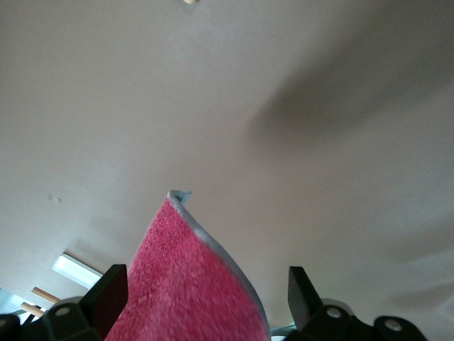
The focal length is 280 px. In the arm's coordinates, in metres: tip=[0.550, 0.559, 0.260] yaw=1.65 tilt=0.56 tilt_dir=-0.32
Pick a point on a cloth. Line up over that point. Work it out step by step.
Cloth: pixel (177, 283)
Going straight down, the gripper lands at: (210, 271)
Gap right in the image ≈ -0.020 m
Gap up in the image ≈ -0.008 m
Image right, in the arm's axes = (cos(yaw), sin(yaw)) = (cos(1.65), sin(1.65)) = (-0.079, 0.997)
Image up, in the arm's axes = (-sin(yaw), cos(yaw)) = (-0.997, -0.079)
Move = gap right × image right + gap up × image up = -0.020 × (-0.079, 0.997) + (-0.008) × (-0.997, -0.079) = (0.010, -0.019) m
Target = tip + move = (0.550, 0.559) + (0.010, -0.019) = (0.560, 0.540) m
Length of the move = √(0.010² + (-0.019)²) = 0.021 m
Already lined up (within 0.02 m)? 0.021 ≥ 0.02, so no
